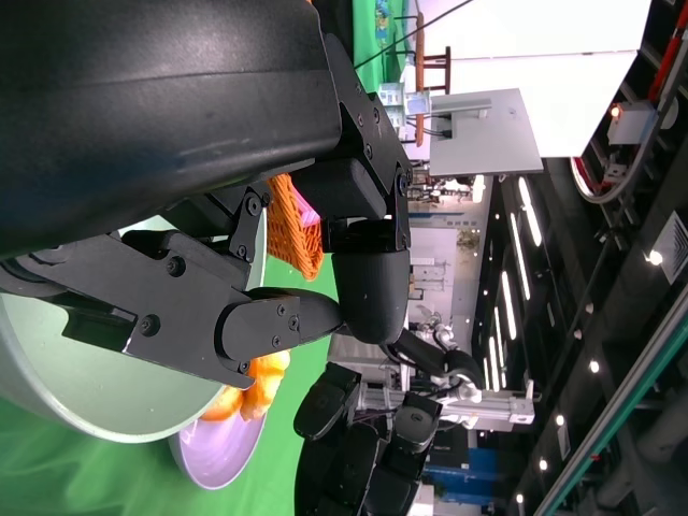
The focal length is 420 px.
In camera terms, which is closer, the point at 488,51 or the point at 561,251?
the point at 488,51

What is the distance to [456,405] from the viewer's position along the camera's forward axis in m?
2.769

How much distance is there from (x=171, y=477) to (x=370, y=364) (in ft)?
11.251

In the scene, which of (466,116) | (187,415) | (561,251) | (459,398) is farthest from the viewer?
(561,251)

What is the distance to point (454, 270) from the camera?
6.535m

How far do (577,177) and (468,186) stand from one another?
4.923ft

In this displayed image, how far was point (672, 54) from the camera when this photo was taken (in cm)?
411.3

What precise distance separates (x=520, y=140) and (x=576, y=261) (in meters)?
5.060

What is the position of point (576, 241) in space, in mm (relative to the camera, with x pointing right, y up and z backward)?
(3144, 248, -5816)

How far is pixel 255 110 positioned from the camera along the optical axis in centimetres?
7.1

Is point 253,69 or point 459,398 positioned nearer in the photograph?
point 253,69

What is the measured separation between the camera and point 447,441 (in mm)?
3303

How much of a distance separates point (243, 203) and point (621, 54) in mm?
2402

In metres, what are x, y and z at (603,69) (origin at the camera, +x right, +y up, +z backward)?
(1.214, 0.912, -1.994)

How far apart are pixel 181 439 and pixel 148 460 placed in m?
0.029

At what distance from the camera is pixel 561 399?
6020mm

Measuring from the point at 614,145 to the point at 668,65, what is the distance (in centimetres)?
116.3

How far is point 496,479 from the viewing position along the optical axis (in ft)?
21.481

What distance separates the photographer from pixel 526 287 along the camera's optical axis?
6.359 m

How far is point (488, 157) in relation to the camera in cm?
138.9

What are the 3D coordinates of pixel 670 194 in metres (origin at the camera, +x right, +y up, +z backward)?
(3.189, 0.650, -4.144)

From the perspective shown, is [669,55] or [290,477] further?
[669,55]

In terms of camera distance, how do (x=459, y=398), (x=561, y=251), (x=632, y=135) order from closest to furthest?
(x=459, y=398) < (x=632, y=135) < (x=561, y=251)
